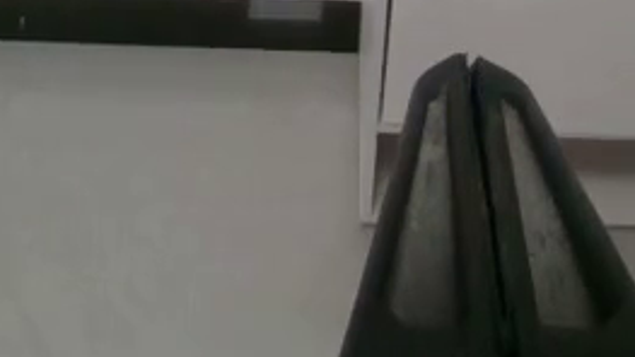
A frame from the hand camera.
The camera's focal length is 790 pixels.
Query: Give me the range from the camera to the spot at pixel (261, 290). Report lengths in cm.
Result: 61.9cm
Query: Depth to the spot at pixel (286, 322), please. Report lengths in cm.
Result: 60.3cm
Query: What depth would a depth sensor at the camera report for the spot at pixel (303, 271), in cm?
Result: 63.0cm
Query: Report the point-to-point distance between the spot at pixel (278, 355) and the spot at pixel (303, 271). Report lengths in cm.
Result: 7.3cm
